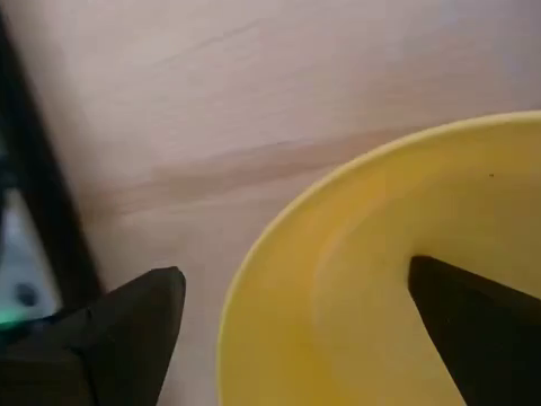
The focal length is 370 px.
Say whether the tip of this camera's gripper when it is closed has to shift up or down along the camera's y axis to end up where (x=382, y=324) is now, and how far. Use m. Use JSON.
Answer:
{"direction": "down", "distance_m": 0.021}

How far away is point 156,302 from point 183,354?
0.290 feet

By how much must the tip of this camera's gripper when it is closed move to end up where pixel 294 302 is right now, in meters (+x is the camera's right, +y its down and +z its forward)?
(0.000, 0.013, 0.010)

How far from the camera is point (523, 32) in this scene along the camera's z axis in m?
0.096

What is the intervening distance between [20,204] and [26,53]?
0.198 ft

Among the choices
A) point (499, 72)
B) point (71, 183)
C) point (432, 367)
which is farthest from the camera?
point (71, 183)

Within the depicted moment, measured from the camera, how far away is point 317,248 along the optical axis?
0.390ft

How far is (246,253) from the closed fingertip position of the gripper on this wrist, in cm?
3.2

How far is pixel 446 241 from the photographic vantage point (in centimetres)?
11.1

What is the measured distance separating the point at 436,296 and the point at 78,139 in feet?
0.460

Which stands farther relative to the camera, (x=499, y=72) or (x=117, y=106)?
(x=117, y=106)

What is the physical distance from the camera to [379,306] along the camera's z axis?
0.123 m

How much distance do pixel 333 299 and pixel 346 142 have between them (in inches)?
2.10

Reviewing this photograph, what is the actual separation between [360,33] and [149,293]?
0.300 feet

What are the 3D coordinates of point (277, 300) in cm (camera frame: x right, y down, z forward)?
(0.2, 3.0, 11.2)

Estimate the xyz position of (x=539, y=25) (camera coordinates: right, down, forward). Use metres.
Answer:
(0.069, -0.045, 0.095)

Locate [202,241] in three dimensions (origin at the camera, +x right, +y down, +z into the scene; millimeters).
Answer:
(-27, 15, 141)

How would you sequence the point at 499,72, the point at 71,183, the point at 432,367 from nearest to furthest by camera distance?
the point at 499,72 → the point at 432,367 → the point at 71,183

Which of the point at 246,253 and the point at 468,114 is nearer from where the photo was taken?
the point at 468,114

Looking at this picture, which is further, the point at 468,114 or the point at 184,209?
the point at 184,209

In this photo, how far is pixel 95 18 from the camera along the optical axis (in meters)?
0.129

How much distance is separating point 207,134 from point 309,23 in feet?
0.160

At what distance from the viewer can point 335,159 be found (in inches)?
4.67

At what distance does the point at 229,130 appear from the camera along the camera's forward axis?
126 millimetres

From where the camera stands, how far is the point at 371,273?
120 millimetres

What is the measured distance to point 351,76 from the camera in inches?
4.35

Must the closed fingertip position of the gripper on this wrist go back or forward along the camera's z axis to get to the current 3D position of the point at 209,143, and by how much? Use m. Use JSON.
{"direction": "forward", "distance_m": 0.020}
